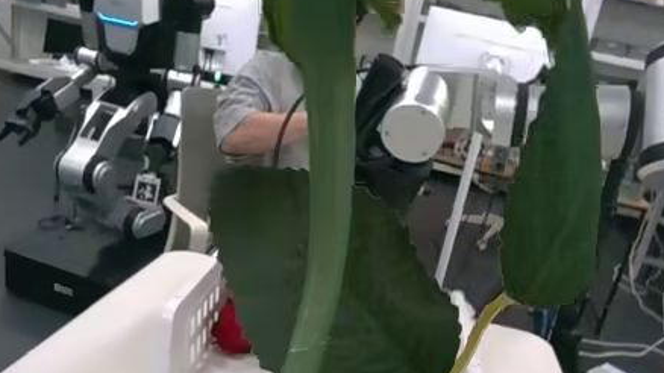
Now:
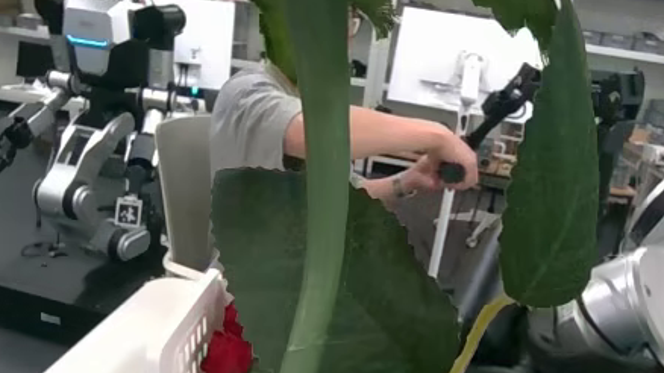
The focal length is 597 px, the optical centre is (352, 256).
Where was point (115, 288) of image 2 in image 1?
[128, 264]
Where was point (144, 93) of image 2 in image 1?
[169, 74]
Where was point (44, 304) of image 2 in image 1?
[58, 274]
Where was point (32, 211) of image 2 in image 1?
[52, 184]
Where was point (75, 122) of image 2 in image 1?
[99, 98]
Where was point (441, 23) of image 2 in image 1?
[466, 24]
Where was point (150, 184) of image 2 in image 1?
[169, 164]
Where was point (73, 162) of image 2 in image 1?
[96, 138]
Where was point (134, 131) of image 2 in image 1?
[156, 111]
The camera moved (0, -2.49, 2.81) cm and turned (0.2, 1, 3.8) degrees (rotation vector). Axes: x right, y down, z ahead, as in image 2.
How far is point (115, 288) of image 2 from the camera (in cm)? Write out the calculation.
Match in image 1: (128, 264)
Lens distortion: small
Without the rotation = (128, 264) rotated by (-0.2, -1, -3.8) degrees = (117, 281)
Parallax in y = 281 - 288 = -7 px, too small to triangulate
Estimated depth ≈ 228.7 cm
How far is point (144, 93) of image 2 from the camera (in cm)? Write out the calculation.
Match in image 1: (169, 74)
Lens distortion: small
Without the rotation = (169, 74) rotated by (-0.2, -1, -3.8) degrees = (146, 88)
Parallax in y = 88 - 93 = -5 px, too small to triangulate
Estimated depth ≈ 217.5 cm
